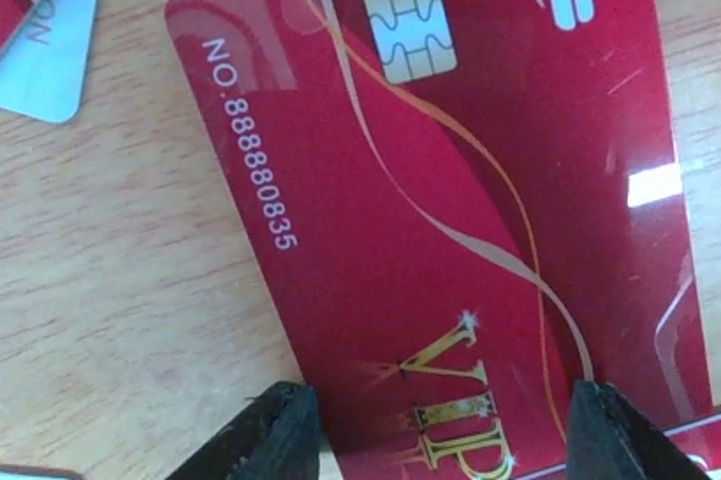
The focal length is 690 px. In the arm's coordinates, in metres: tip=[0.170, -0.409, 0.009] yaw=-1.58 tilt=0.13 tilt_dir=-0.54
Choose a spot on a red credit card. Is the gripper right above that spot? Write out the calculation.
Red credit card: pixel (431, 99)
Where the gripper would land: (443, 416)
Offset right in the image ≈ -0.001 m
Offset up in the image ≈ 0.046 m
Image right, in the arm's axes = (cos(yaw), sin(yaw)) = (cos(-1.58), sin(-1.58)) = (-0.009, -1.000)
Image up, in the arm's axes = (-sin(yaw), cos(yaw)) = (1.000, -0.009)
Move = offset right × image right + offset up × image up = -0.001 × (-0.009, -1.000) + 0.046 × (1.000, -0.009) = (0.046, 0.001) m
New position = tip + move = (0.170, -0.409) + (0.046, 0.001) = (0.216, -0.408) m
Length of the move = √(0.046² + 0.001²) = 0.046 m
Lined up (within 0.02 m)? 0.046 ≥ 0.02, so no
